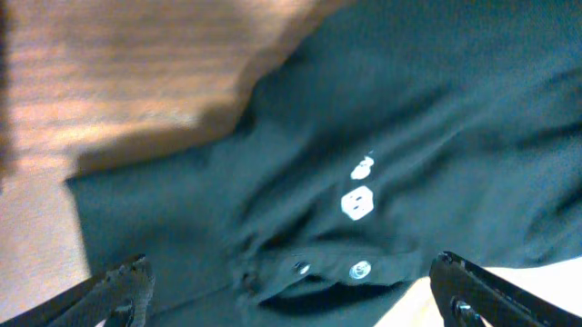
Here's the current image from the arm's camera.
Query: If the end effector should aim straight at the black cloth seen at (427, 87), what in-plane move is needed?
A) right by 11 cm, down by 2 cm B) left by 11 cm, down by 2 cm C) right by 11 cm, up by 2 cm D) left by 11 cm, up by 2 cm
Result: C
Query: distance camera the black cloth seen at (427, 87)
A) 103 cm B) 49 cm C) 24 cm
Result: C
